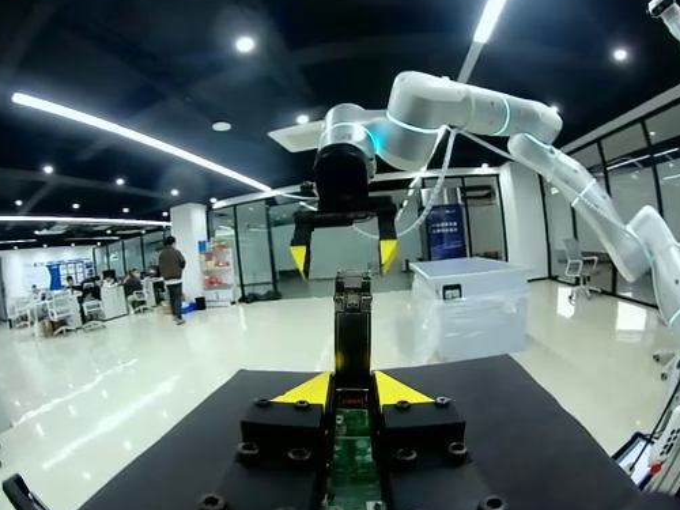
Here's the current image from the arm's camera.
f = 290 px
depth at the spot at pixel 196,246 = 571 cm.
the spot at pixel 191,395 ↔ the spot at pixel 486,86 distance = 421 cm.
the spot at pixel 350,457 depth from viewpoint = 18 cm.
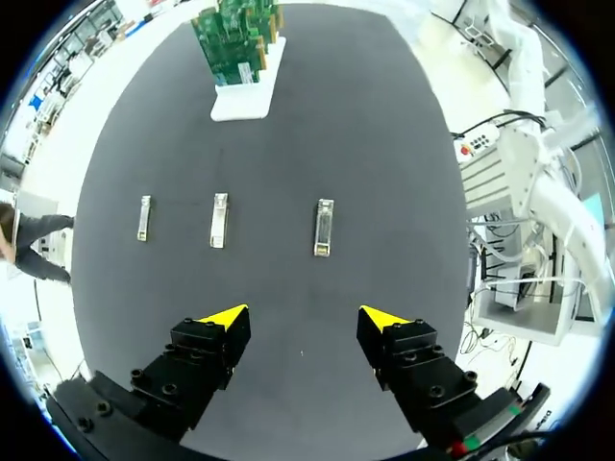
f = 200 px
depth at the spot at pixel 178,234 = 20 cm.
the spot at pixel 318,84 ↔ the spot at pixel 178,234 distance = 28 cm.
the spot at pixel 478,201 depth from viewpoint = 47 cm.
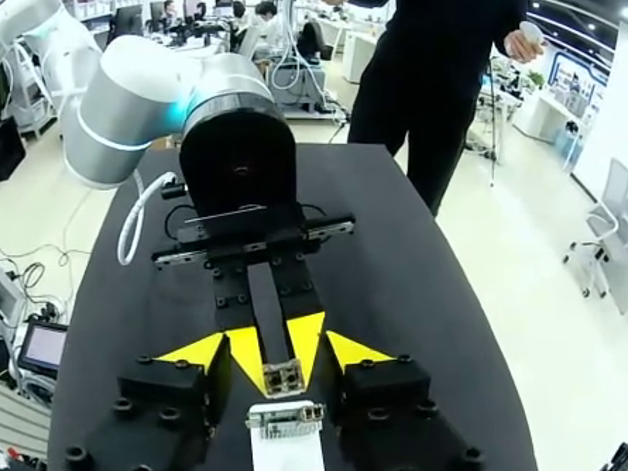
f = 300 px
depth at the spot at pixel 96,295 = 38 cm.
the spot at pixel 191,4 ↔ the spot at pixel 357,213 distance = 300 cm.
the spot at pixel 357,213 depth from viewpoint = 57 cm.
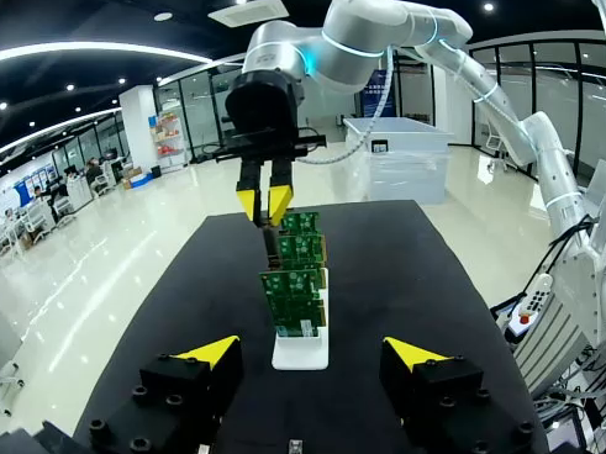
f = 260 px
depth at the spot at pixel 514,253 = 164 cm.
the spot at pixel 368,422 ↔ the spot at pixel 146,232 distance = 331 cm.
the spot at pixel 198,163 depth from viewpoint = 595 cm.
